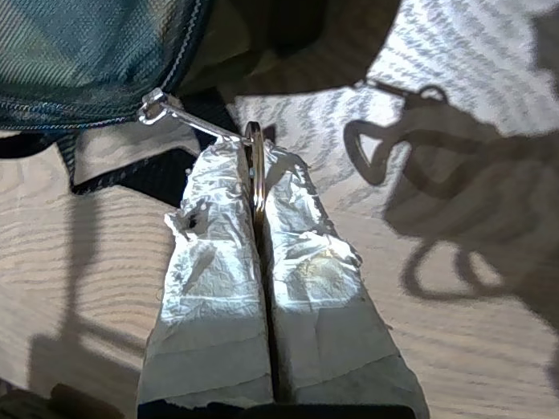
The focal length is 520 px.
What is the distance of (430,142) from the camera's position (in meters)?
0.274

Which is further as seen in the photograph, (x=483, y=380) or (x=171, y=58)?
(x=483, y=380)

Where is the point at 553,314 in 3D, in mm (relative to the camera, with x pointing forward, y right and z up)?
(281, 135, -52)

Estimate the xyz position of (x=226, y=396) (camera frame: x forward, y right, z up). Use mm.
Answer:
(70, -7, -25)

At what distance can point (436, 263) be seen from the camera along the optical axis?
11.51 inches

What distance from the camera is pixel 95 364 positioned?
407 millimetres

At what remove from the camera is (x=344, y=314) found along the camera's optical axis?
3.17 inches

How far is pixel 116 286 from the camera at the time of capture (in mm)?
372

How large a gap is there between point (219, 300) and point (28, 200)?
0.350 m

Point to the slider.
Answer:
[152,108]

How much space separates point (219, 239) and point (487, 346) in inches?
9.91

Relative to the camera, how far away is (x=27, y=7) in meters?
0.138

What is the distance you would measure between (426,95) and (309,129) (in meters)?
0.062

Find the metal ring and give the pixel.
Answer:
(255, 140)

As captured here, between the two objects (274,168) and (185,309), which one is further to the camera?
(274,168)

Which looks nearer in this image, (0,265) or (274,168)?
(274,168)

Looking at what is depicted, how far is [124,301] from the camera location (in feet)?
1.228

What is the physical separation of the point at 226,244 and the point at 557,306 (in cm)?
24.5

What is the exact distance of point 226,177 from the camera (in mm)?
98
